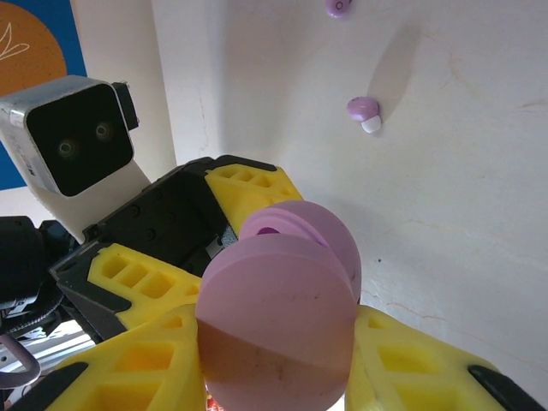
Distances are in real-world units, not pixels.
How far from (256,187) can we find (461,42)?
12.5 cm

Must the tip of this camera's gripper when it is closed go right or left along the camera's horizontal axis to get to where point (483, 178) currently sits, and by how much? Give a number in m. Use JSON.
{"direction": "right", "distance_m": 0.107}

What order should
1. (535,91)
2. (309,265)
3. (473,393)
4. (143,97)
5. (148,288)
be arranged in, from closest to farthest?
(473,393)
(309,265)
(148,288)
(535,91)
(143,97)

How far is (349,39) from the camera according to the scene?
22.7 centimetres

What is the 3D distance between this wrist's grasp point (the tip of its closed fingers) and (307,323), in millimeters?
20

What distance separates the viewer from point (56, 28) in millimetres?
590

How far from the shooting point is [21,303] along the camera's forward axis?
201 millimetres

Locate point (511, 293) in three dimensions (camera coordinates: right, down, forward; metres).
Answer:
(0.124, 0.045, 0.172)

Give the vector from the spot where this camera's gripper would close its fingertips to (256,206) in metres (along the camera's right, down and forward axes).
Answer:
(-0.009, -0.033, 0.076)

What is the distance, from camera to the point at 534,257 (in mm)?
159

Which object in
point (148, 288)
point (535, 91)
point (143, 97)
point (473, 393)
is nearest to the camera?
point (473, 393)

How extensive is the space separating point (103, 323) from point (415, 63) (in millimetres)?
200

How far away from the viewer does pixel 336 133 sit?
259mm

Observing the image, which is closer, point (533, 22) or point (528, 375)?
point (533, 22)

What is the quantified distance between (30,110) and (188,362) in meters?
0.122

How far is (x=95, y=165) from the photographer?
0.159m

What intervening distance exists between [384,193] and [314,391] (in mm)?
174

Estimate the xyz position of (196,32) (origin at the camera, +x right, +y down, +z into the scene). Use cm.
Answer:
(-10.3, -23.5, 45.5)

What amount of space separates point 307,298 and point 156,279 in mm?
71

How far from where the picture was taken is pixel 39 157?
5.45 inches

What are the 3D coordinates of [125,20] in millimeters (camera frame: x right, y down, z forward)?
(-280, -354, 636)

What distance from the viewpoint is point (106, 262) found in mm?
135

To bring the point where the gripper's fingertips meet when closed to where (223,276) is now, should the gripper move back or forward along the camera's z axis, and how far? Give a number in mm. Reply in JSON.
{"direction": "back", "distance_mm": 18}

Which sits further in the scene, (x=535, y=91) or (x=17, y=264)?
(x=17, y=264)

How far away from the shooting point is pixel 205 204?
195 mm

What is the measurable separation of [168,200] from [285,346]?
0.430ft
